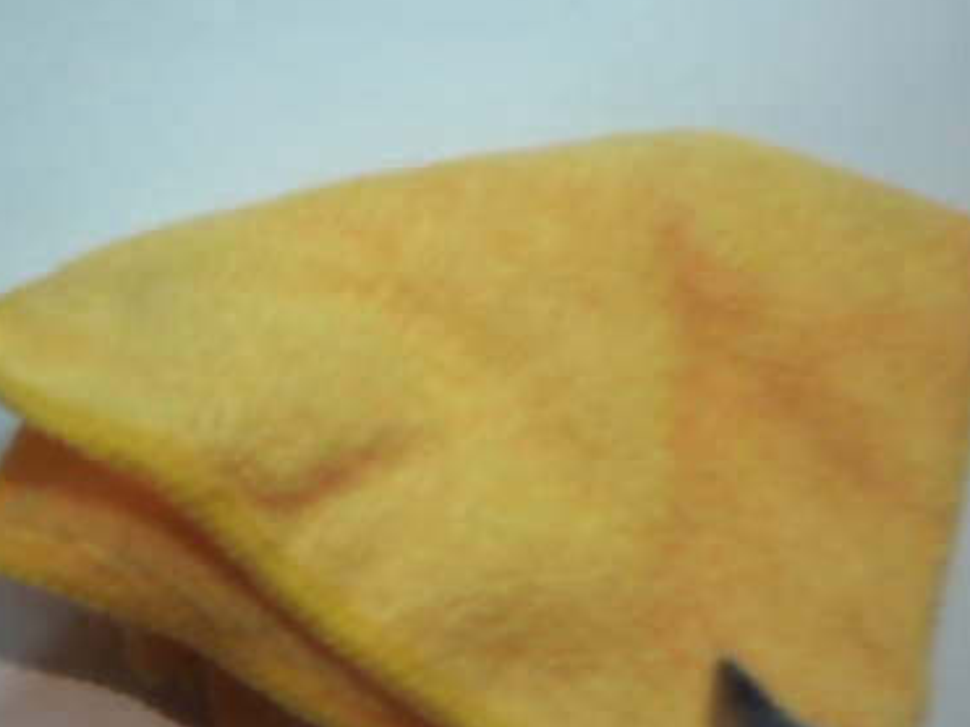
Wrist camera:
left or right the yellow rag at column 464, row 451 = right
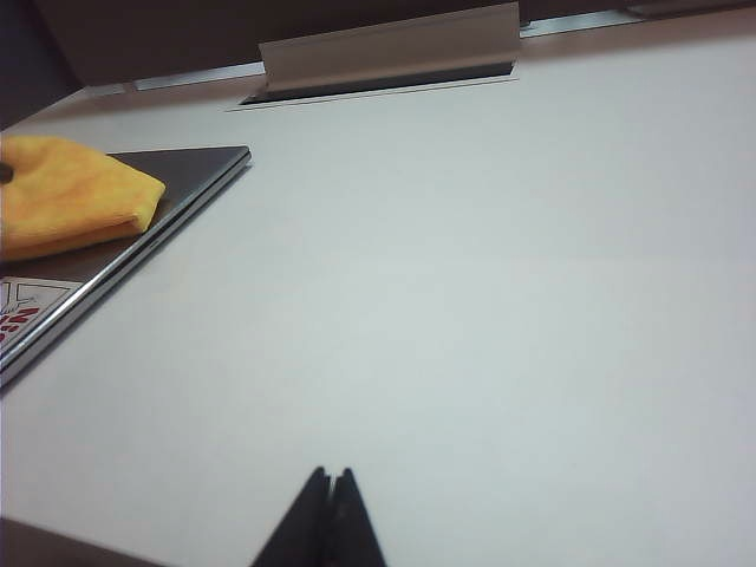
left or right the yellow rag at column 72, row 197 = left
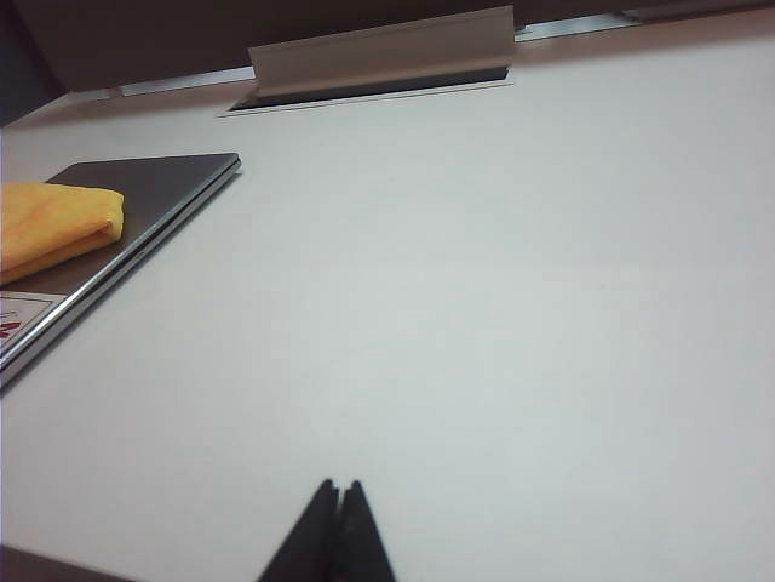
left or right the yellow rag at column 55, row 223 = left
